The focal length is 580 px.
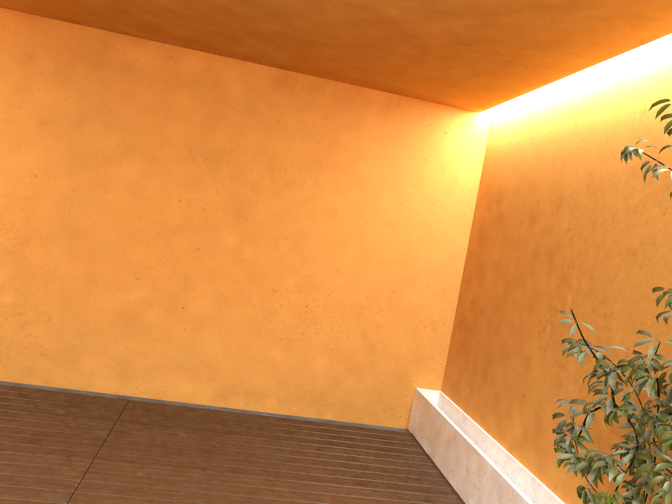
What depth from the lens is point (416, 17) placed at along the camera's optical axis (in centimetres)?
333

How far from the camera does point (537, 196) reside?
4.28 metres

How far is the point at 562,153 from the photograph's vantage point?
4.03 metres

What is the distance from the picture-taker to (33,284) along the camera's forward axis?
15.8 feet

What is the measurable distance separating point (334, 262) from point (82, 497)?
2.73m

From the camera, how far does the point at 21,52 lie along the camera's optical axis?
4.69 m

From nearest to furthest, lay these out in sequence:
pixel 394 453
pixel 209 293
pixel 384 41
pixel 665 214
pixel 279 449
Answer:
pixel 665 214 < pixel 384 41 < pixel 279 449 < pixel 394 453 < pixel 209 293

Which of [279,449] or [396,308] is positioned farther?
[396,308]

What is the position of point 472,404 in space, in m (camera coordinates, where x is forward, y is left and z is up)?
(4.75, -1.12, -1.25)

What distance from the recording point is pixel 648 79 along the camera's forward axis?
326cm

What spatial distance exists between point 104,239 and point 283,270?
5.01 feet

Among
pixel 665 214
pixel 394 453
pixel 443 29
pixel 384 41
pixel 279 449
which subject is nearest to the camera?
pixel 665 214

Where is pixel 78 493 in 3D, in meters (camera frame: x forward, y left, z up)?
(3.28, 1.45, -1.36)

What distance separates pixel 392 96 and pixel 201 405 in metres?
3.21

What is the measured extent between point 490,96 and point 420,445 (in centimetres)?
299

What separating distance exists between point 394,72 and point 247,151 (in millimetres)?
1420

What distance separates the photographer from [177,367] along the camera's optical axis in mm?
5057

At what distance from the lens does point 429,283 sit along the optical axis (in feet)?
17.6

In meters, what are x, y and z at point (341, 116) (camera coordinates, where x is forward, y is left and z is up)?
(5.13, -0.05, 1.20)

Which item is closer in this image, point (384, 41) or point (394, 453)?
point (384, 41)

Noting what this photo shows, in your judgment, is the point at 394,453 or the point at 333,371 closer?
the point at 394,453

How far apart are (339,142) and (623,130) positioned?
7.92 feet

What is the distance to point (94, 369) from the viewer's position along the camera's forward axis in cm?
495
